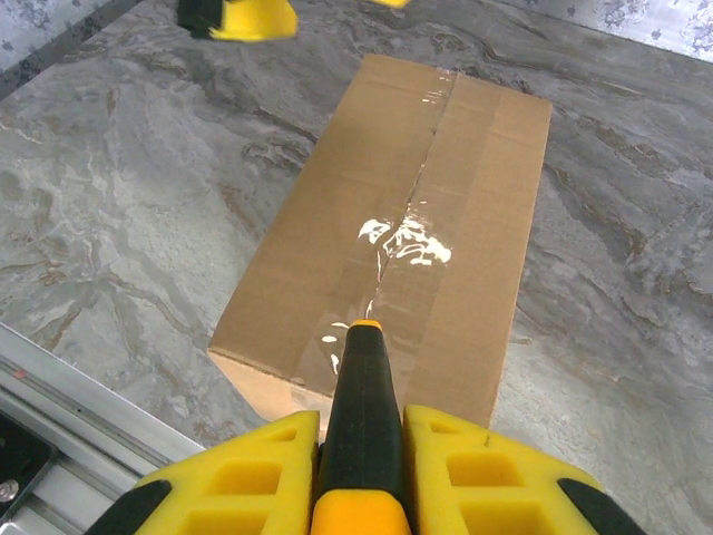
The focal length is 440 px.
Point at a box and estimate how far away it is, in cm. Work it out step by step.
Location: (399, 229)
Edges: (272, 227), (519, 277)
Apparent span = sqrt((519 - 272)^2 + (277 - 227)^2) = 252 px
Real span ≈ 12.8 cm
Distance = focal length * real span / apparent span = 440 * 12.8 / 252 = 22.3 cm
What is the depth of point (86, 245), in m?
0.417
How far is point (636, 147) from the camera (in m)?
0.499
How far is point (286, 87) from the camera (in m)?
0.537
